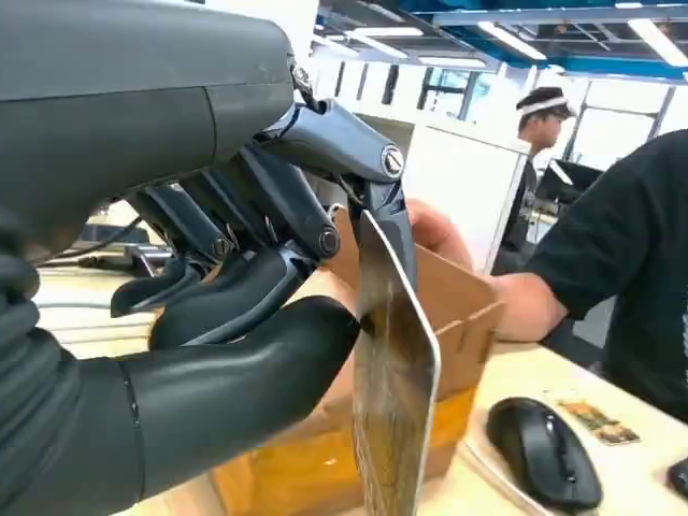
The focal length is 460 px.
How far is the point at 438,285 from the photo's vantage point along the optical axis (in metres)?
0.316

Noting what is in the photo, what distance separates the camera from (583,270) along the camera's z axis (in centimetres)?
52.5

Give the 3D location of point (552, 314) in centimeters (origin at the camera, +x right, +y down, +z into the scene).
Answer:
(24.6, 6.7, 53.2)

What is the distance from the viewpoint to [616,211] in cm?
51.7

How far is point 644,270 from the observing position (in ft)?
1.718

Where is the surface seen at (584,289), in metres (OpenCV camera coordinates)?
(0.283, 0.037, 0.528)

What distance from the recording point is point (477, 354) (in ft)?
0.890

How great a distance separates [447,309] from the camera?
1.023 feet

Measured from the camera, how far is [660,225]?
49.5cm

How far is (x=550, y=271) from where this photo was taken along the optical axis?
53.9 centimetres

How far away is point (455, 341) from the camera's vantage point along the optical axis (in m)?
0.251
